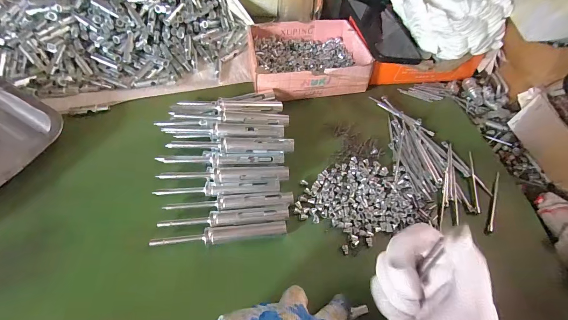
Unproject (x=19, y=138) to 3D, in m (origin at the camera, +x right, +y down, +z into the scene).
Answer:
(-0.352, -0.028, 0.370)

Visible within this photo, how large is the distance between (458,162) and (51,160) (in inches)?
20.37

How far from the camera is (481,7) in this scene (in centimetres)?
36.2

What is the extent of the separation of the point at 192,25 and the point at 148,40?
3.39 inches

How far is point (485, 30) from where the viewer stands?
0.388 metres

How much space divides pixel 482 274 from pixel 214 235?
0.234 m

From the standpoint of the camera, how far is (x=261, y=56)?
17.64 inches

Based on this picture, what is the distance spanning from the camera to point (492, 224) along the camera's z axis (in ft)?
1.067

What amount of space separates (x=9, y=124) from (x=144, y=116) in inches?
6.57

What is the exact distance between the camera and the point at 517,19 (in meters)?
0.382

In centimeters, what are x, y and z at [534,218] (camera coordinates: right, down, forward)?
(29.5, 6.9, 33.1)

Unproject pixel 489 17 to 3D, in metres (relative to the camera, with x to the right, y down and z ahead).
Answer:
(0.275, -0.190, 0.375)

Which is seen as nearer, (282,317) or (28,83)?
(282,317)

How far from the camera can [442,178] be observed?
35.9 centimetres

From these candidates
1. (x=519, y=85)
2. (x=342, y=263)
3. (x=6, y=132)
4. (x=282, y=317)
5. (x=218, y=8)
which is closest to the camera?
(x=282, y=317)

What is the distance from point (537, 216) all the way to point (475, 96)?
0.666ft

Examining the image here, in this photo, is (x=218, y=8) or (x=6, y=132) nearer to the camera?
(x=6, y=132)

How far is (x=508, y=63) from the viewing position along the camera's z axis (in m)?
0.423

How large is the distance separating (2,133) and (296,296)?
0.431m

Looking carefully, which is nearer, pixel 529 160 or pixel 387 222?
pixel 387 222

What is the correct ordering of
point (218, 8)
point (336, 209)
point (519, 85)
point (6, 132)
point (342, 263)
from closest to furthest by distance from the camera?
point (342, 263) → point (336, 209) → point (6, 132) → point (519, 85) → point (218, 8)

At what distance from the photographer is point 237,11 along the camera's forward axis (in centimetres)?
52.7

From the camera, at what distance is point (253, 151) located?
0.338m
